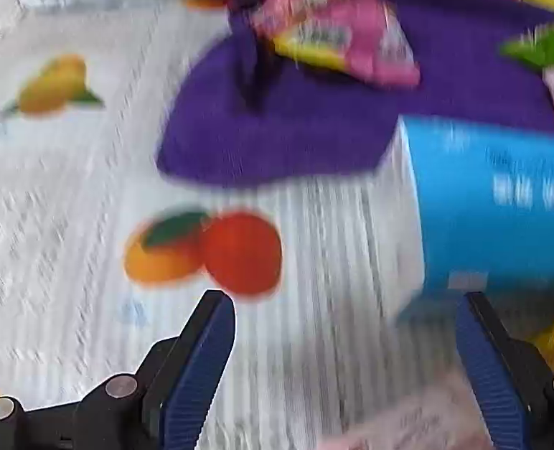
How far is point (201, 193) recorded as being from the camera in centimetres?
24.4

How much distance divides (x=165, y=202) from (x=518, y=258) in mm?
181

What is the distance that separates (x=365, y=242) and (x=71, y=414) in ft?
0.596

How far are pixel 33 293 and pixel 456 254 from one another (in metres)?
0.207

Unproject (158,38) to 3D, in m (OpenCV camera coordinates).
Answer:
(-0.097, -0.142, 0.314)

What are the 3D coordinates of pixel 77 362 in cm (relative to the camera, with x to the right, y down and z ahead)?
(-9.8, 6.7, 19.1)

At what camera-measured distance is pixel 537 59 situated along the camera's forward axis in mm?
305

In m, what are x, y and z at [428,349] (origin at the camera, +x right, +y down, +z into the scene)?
(0.072, 0.062, 0.203)

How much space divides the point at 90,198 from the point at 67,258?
0.125 ft

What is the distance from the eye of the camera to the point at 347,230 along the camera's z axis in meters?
0.236

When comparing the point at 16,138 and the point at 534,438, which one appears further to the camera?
the point at 16,138

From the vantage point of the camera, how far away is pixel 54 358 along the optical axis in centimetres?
19.1

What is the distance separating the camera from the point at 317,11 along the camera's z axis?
9.74 inches

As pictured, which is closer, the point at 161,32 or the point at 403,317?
the point at 403,317

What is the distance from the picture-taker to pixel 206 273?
220 mm

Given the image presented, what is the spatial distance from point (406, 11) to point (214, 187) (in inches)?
9.62

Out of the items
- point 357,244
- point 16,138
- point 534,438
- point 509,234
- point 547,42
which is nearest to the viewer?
point 534,438

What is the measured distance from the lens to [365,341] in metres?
0.205

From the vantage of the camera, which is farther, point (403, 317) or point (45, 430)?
point (403, 317)

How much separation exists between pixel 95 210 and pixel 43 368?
92 millimetres

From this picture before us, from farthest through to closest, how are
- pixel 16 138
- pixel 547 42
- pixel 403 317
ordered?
pixel 547 42 > pixel 16 138 > pixel 403 317

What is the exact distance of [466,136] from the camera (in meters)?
0.196

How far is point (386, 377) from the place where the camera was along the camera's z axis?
0.642ft
